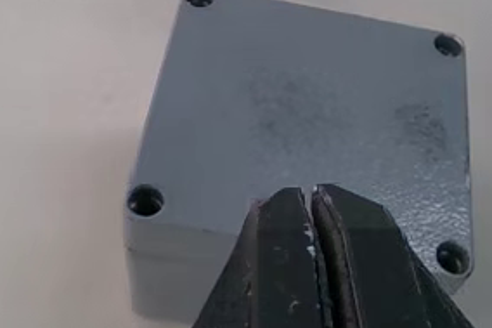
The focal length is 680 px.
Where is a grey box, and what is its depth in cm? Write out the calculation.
Location: (279, 94)
Edges: (138, 155), (467, 143)
Size in pixels = √((467 − 138)² + (155 − 143)²) = 329 px
Physical size ≈ 7.9 cm
Distance from the camera = focal length × physical size / size in pixels = 680 × 7.9 / 329 = 16.3 cm
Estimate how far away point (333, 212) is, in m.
0.08
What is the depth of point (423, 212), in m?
0.15
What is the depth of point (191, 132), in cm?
15.5
